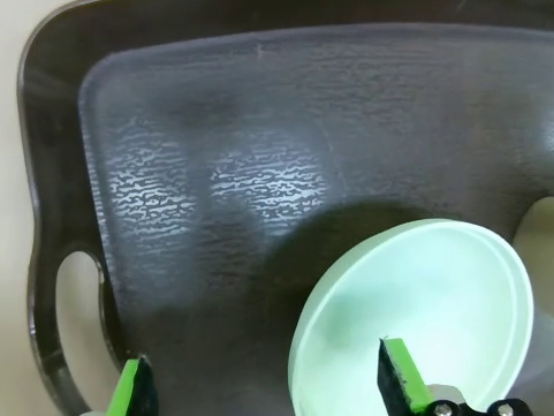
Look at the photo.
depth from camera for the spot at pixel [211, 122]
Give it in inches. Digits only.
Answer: 7
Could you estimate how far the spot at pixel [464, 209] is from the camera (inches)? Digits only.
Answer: 9
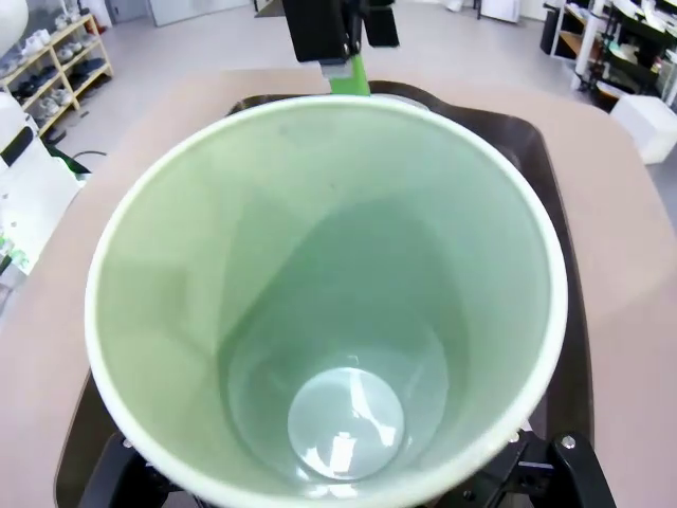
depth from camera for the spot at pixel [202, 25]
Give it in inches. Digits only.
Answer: 113
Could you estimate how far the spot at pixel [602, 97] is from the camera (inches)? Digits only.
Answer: 76
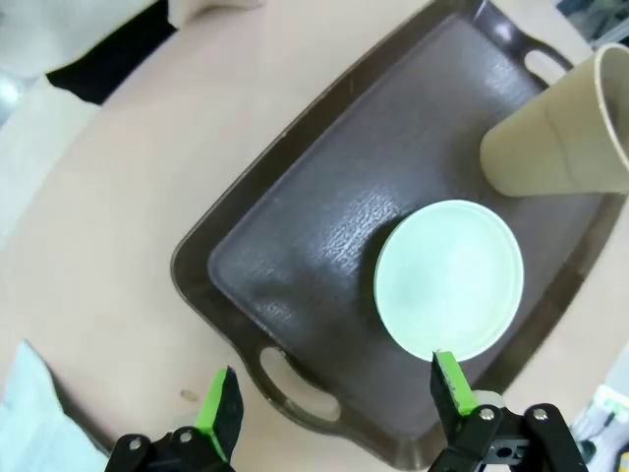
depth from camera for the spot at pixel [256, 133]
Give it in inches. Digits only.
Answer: 11
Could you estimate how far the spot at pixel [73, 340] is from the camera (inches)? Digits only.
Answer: 10
